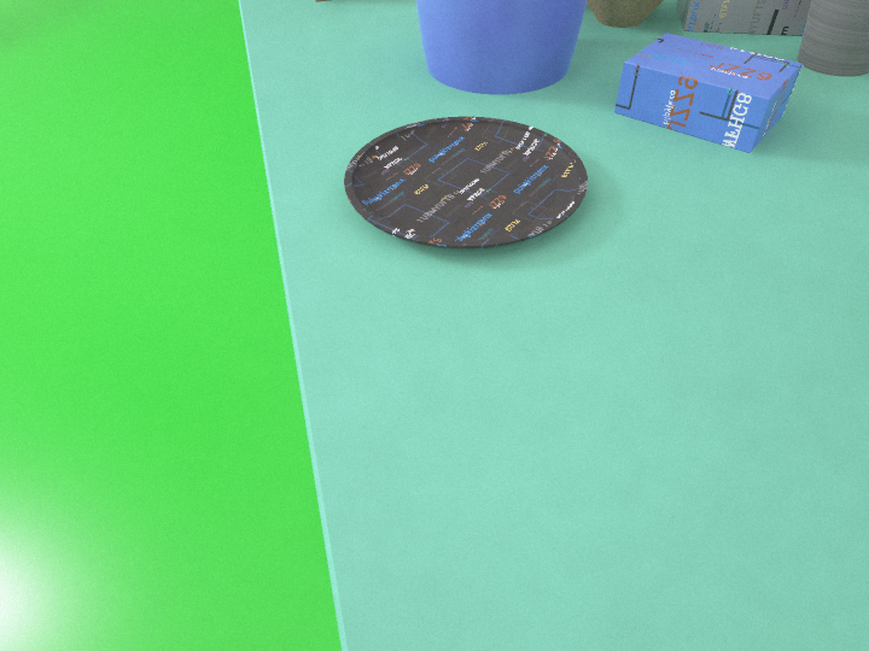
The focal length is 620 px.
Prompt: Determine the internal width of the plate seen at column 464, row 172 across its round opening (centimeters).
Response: 13.5 cm

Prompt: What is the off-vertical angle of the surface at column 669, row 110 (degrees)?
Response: 0°

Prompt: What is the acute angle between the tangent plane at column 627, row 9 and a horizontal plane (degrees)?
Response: 55°

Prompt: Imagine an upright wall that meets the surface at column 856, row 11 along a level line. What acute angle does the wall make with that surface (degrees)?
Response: 7°

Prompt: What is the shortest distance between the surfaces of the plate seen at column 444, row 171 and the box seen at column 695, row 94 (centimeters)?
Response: 7.2 cm

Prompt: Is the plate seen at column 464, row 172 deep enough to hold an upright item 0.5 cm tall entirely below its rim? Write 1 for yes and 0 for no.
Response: 1

